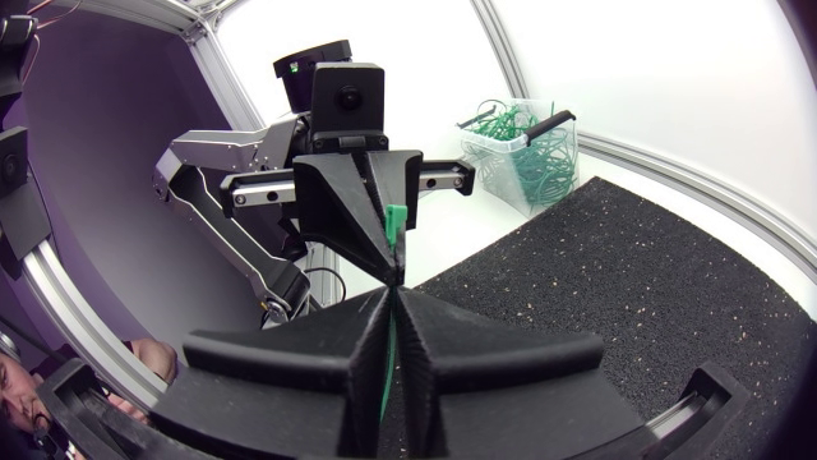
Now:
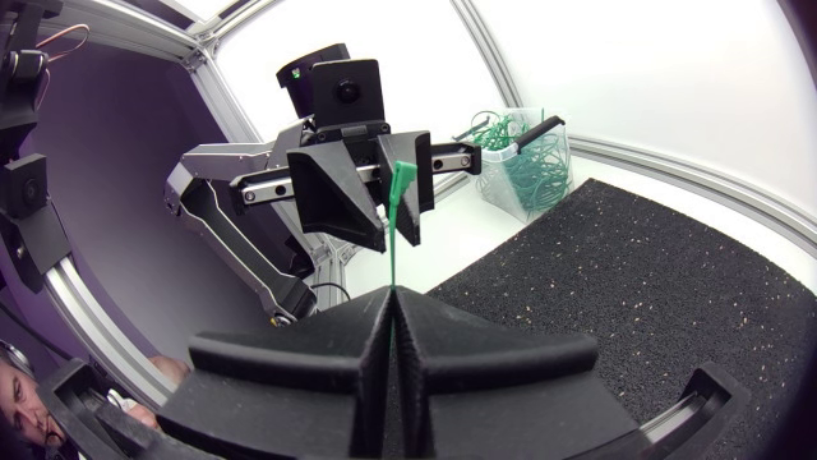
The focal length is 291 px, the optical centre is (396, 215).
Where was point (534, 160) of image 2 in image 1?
[540, 153]
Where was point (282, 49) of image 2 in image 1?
[286, 24]
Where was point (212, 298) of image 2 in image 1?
[202, 276]
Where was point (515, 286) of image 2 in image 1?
[516, 282]
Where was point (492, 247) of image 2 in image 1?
[493, 239]
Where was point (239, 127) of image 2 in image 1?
[238, 104]
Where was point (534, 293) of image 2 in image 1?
[536, 290]
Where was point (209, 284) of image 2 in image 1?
[200, 262]
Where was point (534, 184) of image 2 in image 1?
[539, 178]
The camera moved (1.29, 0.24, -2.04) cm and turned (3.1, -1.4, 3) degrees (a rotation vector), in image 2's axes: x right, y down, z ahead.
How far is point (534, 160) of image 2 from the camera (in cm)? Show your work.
Match in image 1: (540, 153)
Lens distortion: too large to triangulate
Depth by eye ~ 47.2 cm
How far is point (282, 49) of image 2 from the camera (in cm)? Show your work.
Match in image 1: (286, 24)
Lens distortion: too large to triangulate
Depth by eye ~ 65.2 cm
